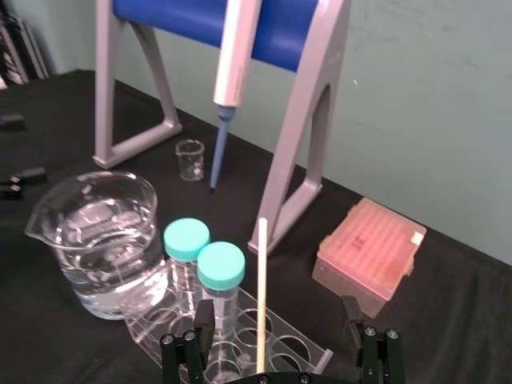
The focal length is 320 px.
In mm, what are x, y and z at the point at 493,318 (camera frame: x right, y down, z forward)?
(264, 137, 351)

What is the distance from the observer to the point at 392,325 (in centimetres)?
33.4

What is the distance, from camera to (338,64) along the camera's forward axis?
305mm

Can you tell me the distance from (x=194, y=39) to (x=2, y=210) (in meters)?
0.33

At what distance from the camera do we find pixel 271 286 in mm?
356

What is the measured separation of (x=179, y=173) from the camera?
489mm

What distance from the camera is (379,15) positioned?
58.7 cm

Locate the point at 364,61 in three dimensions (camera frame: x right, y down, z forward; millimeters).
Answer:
(217, -279, 645)

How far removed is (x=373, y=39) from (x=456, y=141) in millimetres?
262

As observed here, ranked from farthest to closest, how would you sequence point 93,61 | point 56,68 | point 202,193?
point 56,68, point 93,61, point 202,193

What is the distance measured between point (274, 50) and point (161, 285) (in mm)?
247

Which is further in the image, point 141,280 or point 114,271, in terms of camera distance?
point 141,280

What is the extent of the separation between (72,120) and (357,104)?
0.58 m

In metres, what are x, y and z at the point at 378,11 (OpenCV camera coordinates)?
(0.224, -0.348, 0.585)

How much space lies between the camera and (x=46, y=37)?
52.27 inches

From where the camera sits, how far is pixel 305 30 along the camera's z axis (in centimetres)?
27.9

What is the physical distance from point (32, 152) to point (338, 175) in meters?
0.66

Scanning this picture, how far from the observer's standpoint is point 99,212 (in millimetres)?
294

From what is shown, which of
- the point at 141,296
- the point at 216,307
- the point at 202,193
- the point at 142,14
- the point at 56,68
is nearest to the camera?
the point at 216,307

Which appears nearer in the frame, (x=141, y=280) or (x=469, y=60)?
(x=141, y=280)

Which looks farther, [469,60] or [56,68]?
[56,68]

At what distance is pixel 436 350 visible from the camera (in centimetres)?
31.7

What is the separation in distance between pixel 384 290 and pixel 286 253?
124 millimetres
